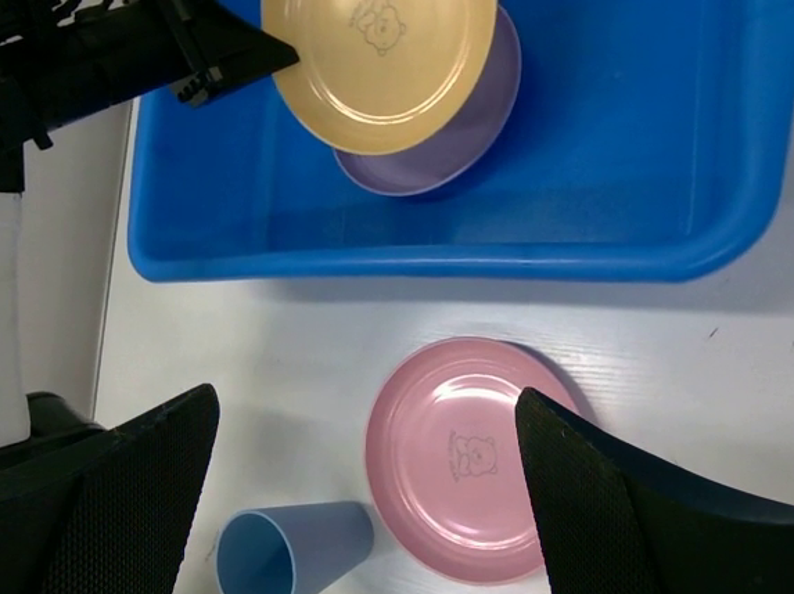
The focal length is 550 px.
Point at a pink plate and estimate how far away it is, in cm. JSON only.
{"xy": [444, 463], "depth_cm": 47.7}
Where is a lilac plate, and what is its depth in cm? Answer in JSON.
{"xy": [419, 169], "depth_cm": 50.2}
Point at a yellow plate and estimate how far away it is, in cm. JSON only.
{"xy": [388, 69], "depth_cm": 42.3}
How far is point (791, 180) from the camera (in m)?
0.368
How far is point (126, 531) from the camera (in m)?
0.098
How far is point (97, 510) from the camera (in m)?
0.088
